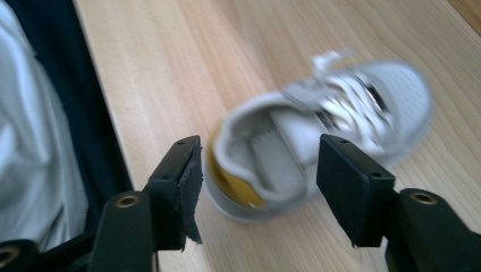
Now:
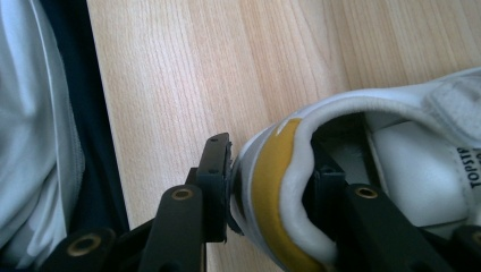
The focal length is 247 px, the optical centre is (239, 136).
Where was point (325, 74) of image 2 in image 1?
[263, 86]
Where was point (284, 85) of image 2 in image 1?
[238, 97]
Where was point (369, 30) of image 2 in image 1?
[286, 55]
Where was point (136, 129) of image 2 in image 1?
[140, 142]
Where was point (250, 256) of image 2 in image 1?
[234, 216]
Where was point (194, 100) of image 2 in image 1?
[178, 116]
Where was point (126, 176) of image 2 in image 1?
[136, 176]
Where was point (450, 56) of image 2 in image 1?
[339, 63]
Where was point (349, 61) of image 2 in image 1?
[278, 76]
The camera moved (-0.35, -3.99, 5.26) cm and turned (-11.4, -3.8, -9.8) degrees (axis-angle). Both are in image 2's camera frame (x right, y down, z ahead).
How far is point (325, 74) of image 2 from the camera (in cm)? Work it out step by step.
In image 1: (263, 86)
Lens distortion: small
Corrected for the turn = (263, 86) rotated by (11.4, 3.8, 9.8) degrees = (295, 38)
Shift in y = 38 − 74 = -36 px
Pixels from centre = 38 − 136 = -98 px
Depth = (focal length × move down − pixels from centre × move ahead) / shift = (247 × (-3.99) − (-98) × 5.26) / (-36) = (-985.53 − (-515.48)) / (-36) = -470.05 / (-36) = 13.1 cm
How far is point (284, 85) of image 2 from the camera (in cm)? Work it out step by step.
In image 1: (238, 97)
Lens distortion: small
Corrected for the turn = (238, 97) rotated by (11.4, 3.8, 9.8) degrees = (266, 46)
Shift in y = 46 − 85 = -39 px
Pixels from centre = 46 − 136 = -90 px
Depth = (focal length × move down − pixels from centre × move ahead) / shift = (247 × (-3.99) − (-90) × 5.26) / (-39) = (-985.53 − (-473.4)) / (-39) = -512.13 / (-39) = 13.1 cm
